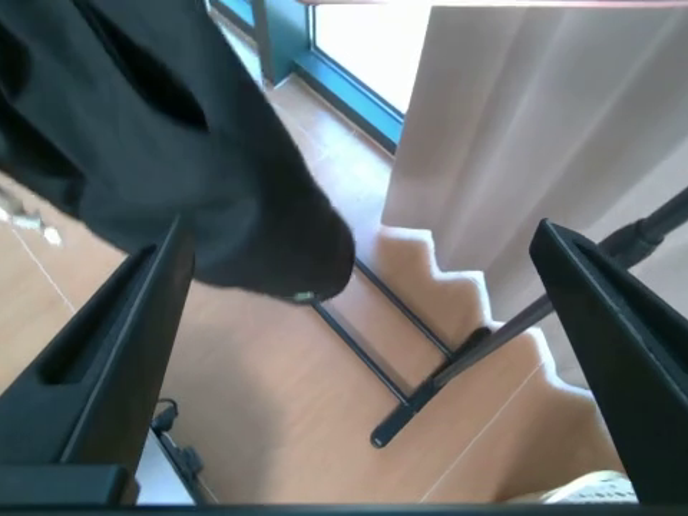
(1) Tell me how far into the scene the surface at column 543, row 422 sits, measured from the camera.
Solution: 113 cm
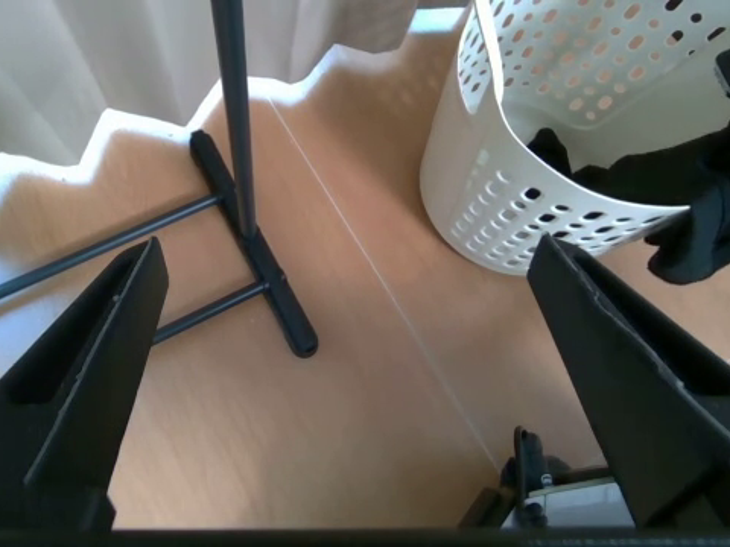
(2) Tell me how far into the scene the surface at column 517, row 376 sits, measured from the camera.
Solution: 79 cm
